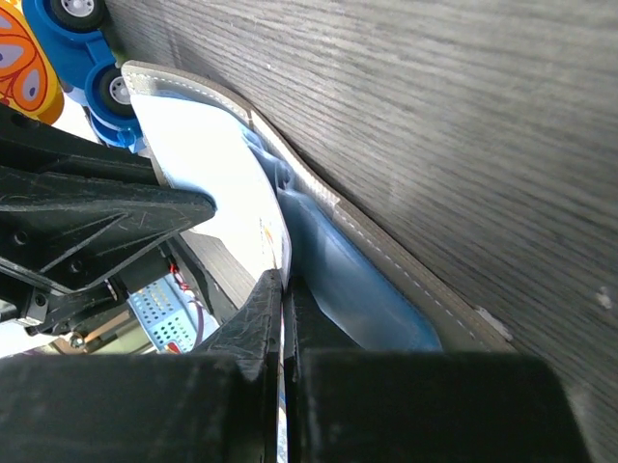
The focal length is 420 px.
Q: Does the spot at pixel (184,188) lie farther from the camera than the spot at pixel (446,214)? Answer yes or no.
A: Yes.
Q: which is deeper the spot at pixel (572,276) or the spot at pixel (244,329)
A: The spot at pixel (244,329).
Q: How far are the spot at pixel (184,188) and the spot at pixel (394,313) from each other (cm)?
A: ~11.9 cm.
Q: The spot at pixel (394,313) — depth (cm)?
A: ~10.4 cm.
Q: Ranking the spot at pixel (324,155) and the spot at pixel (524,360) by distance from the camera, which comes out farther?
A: The spot at pixel (324,155).
